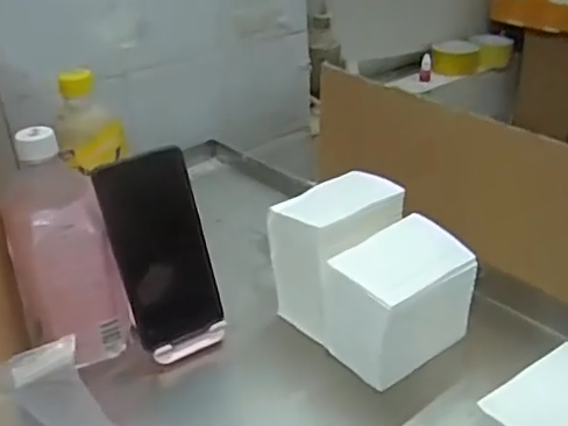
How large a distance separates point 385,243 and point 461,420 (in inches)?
5.66

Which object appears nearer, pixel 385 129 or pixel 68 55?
pixel 385 129

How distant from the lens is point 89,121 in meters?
0.579

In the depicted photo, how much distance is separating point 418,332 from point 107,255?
25.4 centimetres

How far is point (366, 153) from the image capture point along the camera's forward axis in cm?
67.7

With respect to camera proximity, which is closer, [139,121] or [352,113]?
[352,113]

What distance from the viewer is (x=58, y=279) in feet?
1.662

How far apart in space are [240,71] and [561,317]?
0.534m

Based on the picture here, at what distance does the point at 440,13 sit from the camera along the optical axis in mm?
1350

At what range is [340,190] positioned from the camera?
0.571 meters

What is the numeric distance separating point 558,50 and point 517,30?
0.299 ft

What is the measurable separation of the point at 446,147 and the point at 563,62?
75.9cm

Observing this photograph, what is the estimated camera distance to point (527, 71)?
1301 millimetres

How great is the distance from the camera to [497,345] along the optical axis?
58.6 cm

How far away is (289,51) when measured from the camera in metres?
0.941

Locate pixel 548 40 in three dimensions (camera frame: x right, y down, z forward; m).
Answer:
(0.495, -0.323, 1.239)

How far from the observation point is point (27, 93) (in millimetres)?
745

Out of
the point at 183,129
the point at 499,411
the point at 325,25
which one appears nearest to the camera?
the point at 499,411

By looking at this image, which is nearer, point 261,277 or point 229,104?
point 261,277

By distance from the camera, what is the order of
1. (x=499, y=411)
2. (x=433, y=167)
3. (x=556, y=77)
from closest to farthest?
1. (x=499, y=411)
2. (x=433, y=167)
3. (x=556, y=77)

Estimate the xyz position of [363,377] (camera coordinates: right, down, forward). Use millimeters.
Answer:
(63, 131, 521)

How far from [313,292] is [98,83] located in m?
0.407

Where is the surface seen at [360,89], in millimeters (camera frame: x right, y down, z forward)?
(76, -123, 651)
